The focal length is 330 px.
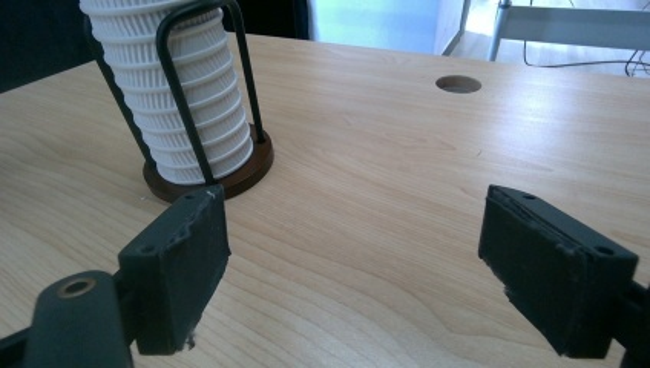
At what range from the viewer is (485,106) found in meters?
0.335

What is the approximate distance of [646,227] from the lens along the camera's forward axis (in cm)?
20.5

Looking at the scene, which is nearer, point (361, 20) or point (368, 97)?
point (368, 97)

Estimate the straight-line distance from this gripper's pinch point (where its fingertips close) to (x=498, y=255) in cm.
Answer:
4.7

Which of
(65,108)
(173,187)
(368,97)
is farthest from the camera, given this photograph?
(65,108)

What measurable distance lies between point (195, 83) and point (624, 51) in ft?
8.243

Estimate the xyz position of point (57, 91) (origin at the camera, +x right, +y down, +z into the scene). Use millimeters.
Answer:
(-358, -124, 444)

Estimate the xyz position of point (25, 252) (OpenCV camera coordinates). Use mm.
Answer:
(-203, 47, 225)

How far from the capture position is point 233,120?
23.3 cm

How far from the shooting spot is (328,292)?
0.612 ft

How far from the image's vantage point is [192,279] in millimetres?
74

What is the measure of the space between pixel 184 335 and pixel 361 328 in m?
0.118

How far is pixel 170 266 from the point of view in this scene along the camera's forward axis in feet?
0.213

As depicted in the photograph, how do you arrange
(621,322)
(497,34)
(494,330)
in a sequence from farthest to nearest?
1. (497,34)
2. (494,330)
3. (621,322)

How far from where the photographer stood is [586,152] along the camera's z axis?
267 millimetres

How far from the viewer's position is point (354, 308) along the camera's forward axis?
0.178m

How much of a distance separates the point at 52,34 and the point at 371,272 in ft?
4.515

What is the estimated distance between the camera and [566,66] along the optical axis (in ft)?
5.816

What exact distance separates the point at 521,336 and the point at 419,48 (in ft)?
5.869

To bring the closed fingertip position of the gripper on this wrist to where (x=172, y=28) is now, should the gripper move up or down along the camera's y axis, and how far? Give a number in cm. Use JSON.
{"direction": "up", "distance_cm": 8.8}

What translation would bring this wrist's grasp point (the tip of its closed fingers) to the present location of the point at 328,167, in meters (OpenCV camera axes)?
(-0.005, -0.019, 0.162)

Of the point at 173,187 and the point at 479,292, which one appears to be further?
the point at 173,187

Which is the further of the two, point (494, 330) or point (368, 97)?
point (368, 97)

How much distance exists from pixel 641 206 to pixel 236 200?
0.278m

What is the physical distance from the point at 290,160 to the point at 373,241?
110 mm

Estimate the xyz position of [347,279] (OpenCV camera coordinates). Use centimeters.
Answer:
(1.3, 5.5, 19.2)

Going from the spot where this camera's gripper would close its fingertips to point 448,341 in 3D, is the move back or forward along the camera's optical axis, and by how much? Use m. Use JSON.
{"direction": "forward", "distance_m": 0.049}
